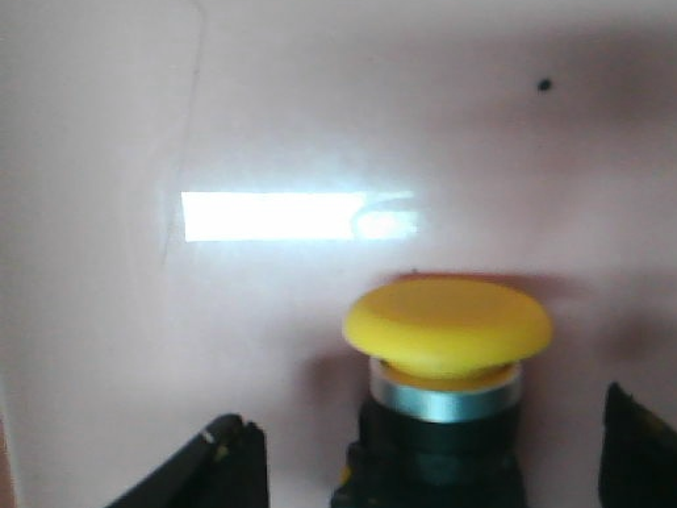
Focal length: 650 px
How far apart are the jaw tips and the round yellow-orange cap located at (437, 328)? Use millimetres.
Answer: The round yellow-orange cap located at (437, 328) is 24 millimetres away.
